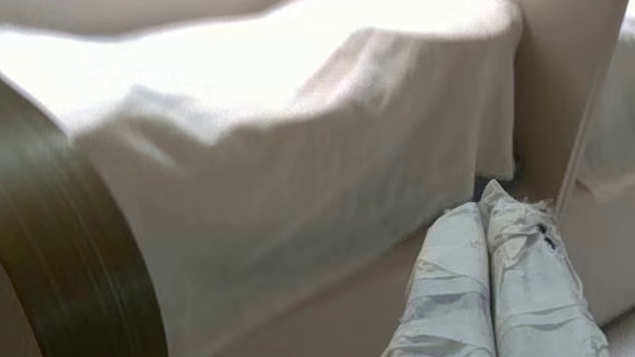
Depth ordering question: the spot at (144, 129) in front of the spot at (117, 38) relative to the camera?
Yes
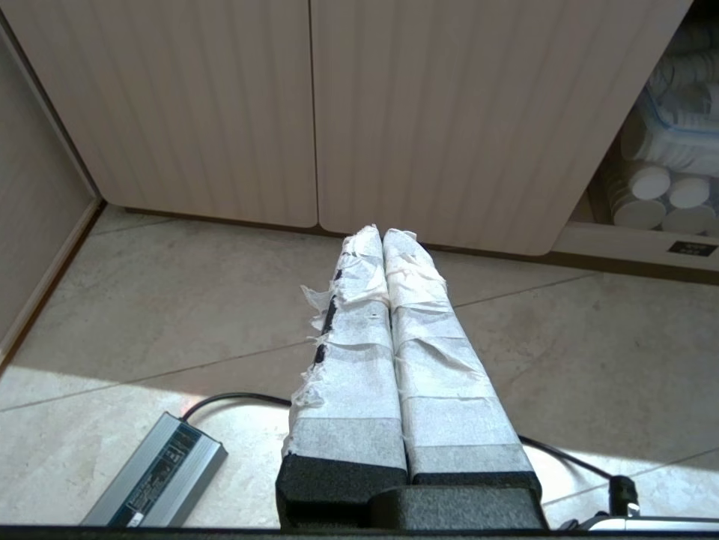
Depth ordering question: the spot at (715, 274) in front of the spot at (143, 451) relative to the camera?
No
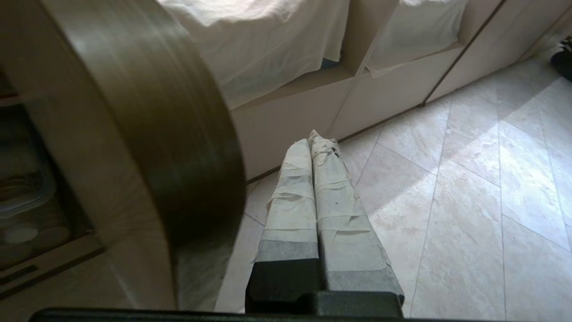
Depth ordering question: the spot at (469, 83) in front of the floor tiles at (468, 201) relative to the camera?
No
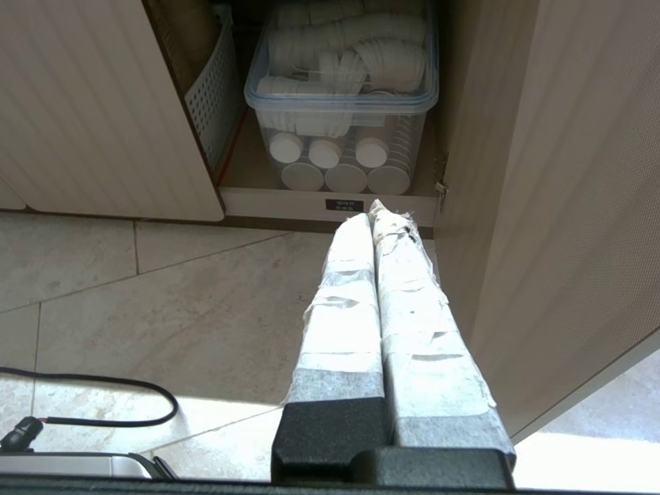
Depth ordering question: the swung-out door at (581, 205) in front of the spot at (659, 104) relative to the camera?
No
